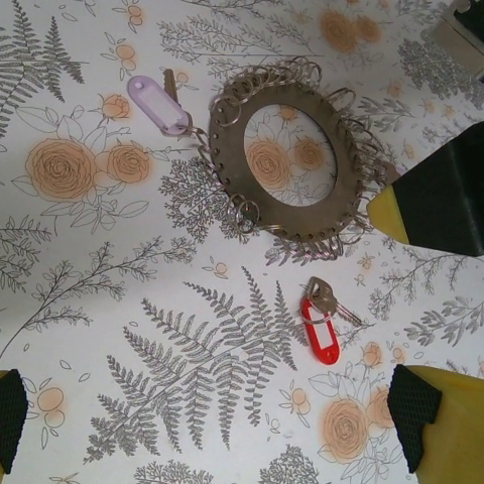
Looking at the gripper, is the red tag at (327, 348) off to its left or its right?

Right

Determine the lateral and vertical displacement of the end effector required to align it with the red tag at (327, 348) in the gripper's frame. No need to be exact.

Right 9 cm, down 11 cm

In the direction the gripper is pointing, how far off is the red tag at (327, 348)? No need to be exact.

About 14 cm

